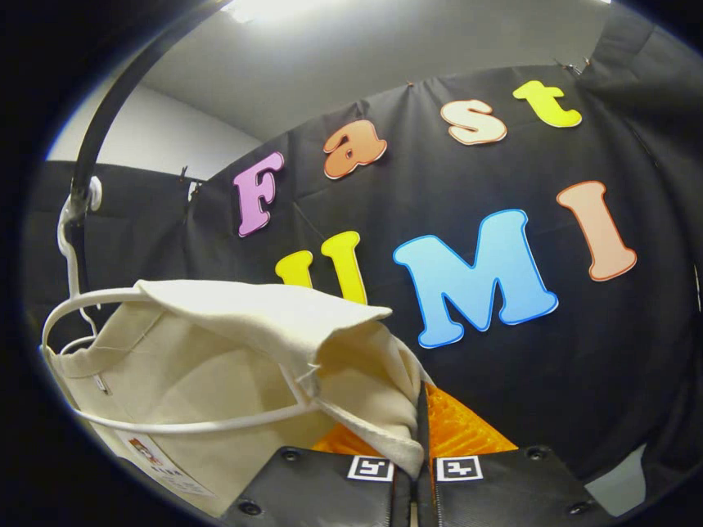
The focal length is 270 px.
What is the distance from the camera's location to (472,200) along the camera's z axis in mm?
601

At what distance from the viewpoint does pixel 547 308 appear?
0.487 m

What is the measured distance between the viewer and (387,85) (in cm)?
162.2

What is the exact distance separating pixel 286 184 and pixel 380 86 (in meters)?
1.547

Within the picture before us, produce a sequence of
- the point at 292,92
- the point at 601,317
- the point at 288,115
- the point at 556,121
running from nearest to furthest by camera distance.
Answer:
1. the point at 601,317
2. the point at 556,121
3. the point at 292,92
4. the point at 288,115

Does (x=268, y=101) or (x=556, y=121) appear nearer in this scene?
(x=556, y=121)

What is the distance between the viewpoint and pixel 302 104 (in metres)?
1.799

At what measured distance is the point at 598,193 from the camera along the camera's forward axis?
445 millimetres

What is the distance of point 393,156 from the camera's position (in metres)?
0.716

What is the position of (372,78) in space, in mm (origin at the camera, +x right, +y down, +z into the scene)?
(44, -1623, 1548)

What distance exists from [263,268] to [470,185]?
0.696 metres

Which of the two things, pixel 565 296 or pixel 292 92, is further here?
pixel 292 92

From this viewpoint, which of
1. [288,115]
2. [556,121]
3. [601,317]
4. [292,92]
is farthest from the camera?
[288,115]

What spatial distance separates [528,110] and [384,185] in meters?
0.573

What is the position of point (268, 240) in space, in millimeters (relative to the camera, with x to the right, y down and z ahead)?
(-289, -86, 860)

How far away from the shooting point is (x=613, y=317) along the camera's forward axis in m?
0.403

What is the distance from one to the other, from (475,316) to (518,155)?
0.529m

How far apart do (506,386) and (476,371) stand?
0.101 m

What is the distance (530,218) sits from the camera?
532 mm

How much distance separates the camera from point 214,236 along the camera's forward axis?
1.002 meters

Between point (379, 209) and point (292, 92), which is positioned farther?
point (292, 92)

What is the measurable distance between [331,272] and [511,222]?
506mm

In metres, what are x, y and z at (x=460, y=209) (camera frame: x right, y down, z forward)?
(0.272, -0.159, 0.611)
